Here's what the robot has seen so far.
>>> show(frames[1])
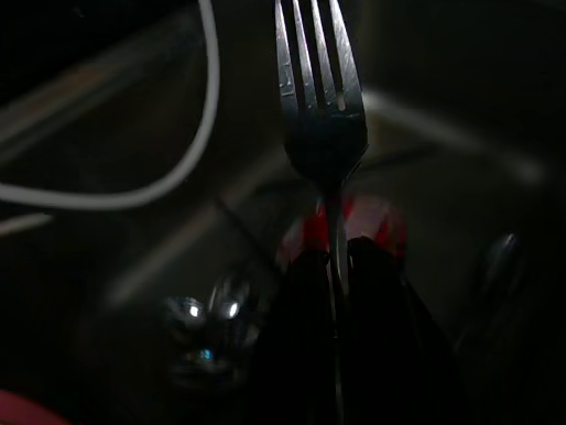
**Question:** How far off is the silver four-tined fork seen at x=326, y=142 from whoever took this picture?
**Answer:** approximately 11.4 centimetres

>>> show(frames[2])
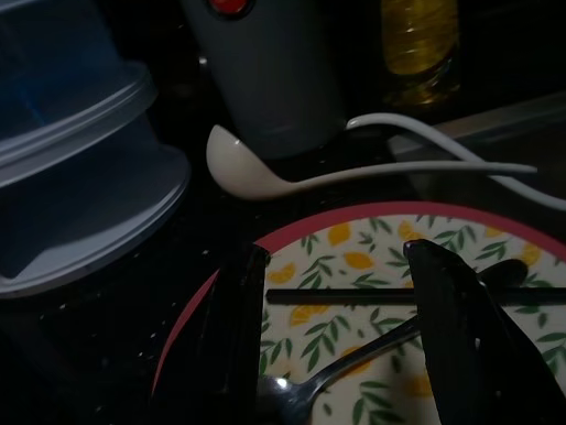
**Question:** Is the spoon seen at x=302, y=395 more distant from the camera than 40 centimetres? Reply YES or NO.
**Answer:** NO

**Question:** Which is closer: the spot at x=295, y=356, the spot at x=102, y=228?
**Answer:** the spot at x=295, y=356

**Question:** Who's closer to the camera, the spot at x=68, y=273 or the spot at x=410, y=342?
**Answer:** the spot at x=410, y=342

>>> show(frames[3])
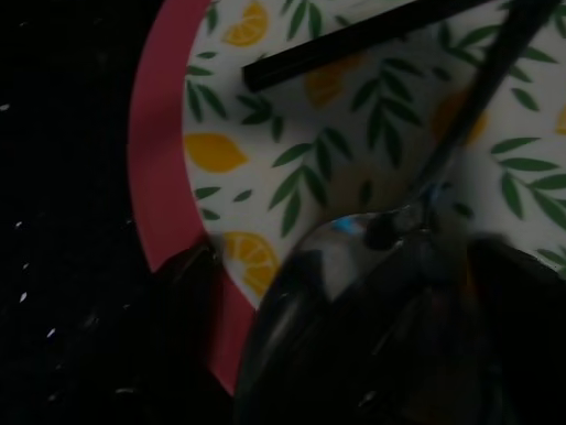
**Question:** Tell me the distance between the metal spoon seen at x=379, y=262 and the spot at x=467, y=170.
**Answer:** approximately 3.7 centimetres

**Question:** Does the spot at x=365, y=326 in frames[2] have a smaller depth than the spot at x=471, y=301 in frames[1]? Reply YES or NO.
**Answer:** YES

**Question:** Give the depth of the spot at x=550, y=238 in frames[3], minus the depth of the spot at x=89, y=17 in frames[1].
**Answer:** -22.7 centimetres

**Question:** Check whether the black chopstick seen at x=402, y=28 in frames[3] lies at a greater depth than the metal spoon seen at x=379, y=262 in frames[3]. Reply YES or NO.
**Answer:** YES

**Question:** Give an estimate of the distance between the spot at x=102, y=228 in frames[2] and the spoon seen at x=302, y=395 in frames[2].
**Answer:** approximately 23.3 centimetres

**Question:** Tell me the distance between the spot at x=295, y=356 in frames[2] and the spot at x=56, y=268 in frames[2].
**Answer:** approximately 21.3 centimetres

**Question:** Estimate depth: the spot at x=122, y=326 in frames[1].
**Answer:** approximately 38.2 centimetres

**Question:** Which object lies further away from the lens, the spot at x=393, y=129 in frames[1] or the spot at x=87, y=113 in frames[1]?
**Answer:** the spot at x=393, y=129 in frames[1]

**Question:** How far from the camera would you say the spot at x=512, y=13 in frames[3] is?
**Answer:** approximately 11.7 centimetres

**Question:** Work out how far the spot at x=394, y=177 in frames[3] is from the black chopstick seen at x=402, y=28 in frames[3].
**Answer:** approximately 4.1 centimetres

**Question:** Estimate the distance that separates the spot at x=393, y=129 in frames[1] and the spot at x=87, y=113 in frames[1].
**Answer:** approximately 33.3 centimetres

